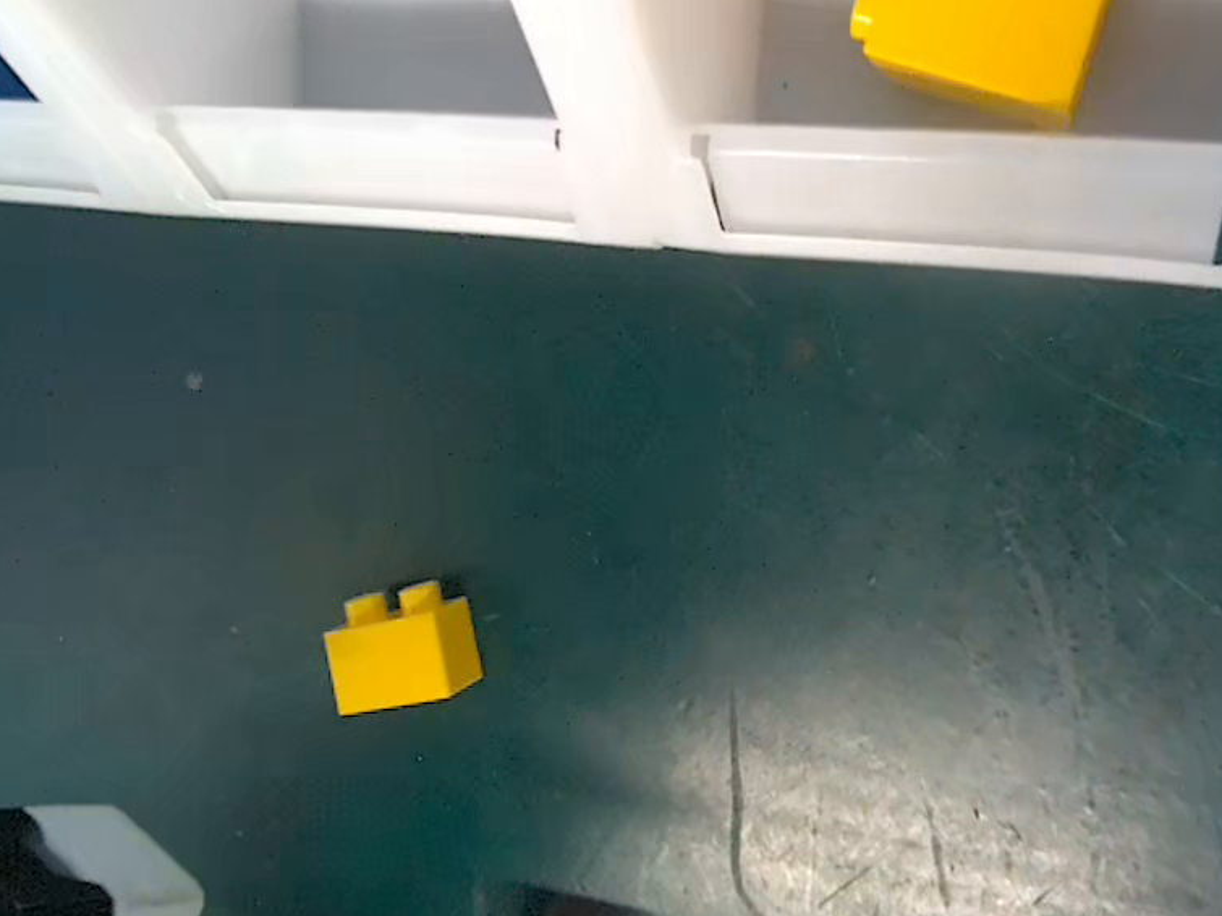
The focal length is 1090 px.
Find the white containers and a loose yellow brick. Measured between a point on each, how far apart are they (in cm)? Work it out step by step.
White containers: pixel (377, 164), depth ≈ 22.3 cm
Loose yellow brick: pixel (402, 653), depth ≈ 25.8 cm
Offset in the image plane ≈ 10.2 cm
Depth offset = 25.8 − 22.3 = 3.5 cm
Total distance = √(offset in the image plane² + depth offset²) = √(10.2² + 3.5²) = 10.8 cm
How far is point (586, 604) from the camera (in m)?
0.260
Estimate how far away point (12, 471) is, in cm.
30.9
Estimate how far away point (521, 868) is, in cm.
26.9
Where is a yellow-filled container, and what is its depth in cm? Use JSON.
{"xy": [968, 196], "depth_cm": 19.0}
